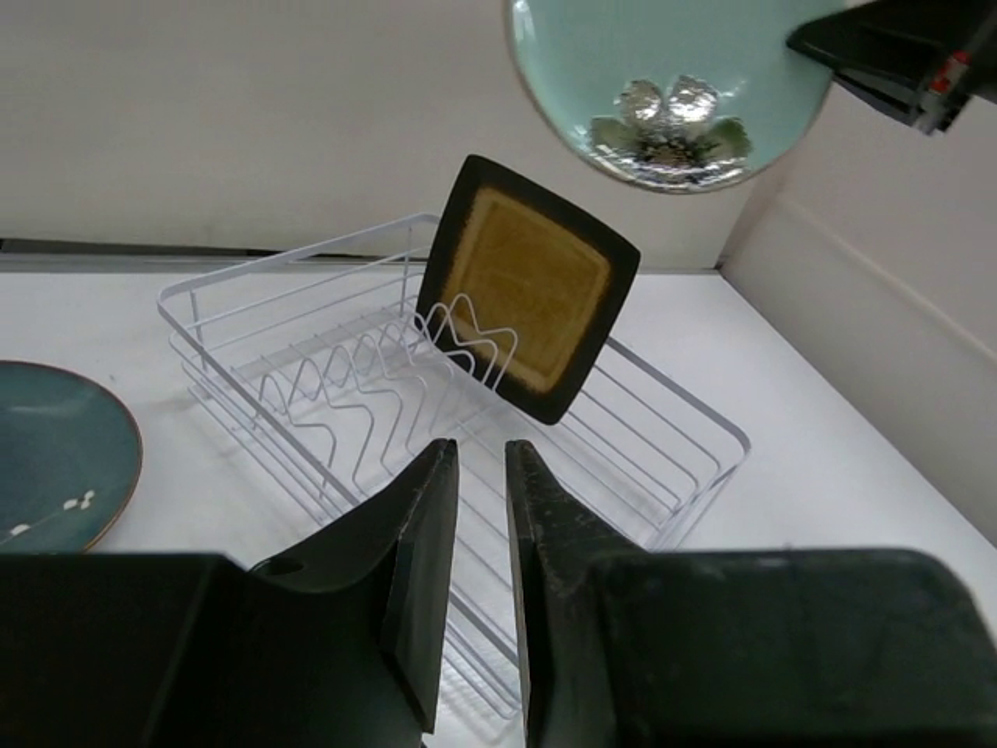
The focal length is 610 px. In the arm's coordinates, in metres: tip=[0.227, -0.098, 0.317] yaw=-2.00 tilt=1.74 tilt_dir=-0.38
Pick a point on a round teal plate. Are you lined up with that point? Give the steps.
Round teal plate: pixel (55, 452)
Spot straight below the gripper: below the picture
Gap right in the picture ≈ -0.247 m
Gap up in the picture ≈ 0.193 m
Picture right, in the arm's axes = (cos(yaw), sin(yaw)) = (cos(-2.00), sin(-2.00)) = (-0.416, -0.909)
Picture up, in the arm's axes = (-sin(yaw), cos(yaw)) = (0.909, -0.416)
Move = gap right × picture right + gap up × picture up = -0.247 × (-0.416, -0.909) + 0.193 × (0.909, -0.416) = (0.278, 0.144) m
Target = tip + move = (0.227, -0.098) + (0.278, 0.144) = (0.505, 0.046) m
Length of the move = √(0.278² + 0.144²) = 0.313 m
Lined up (within 0.02 m)? 0.313 ≥ 0.02, so no
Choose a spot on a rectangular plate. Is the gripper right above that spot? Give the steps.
Rectangular plate: pixel (527, 289)
Spot straight below the gripper: below the picture
Gap right in the picture ≈ 0.077 m
Gap up in the picture ≈ 0.368 m
Picture right, in the arm's axes = (cos(yaw), sin(yaw)) = (cos(-2.00), sin(-2.00)) = (-0.416, -0.909)
Picture up, in the arm's axes = (-sin(yaw), cos(yaw)) = (0.909, -0.416)
Move = gap right × picture right + gap up × picture up = 0.077 × (-0.416, -0.909) + 0.368 × (0.909, -0.416) = (0.302, -0.223) m
Target = tip + move = (0.227, -0.098) + (0.302, -0.223) = (0.529, -0.321) m
Length of the move = √(0.302² + (-0.223)²) = 0.375 m
Lined up (within 0.02 m)? 0.375 ≥ 0.02, so no
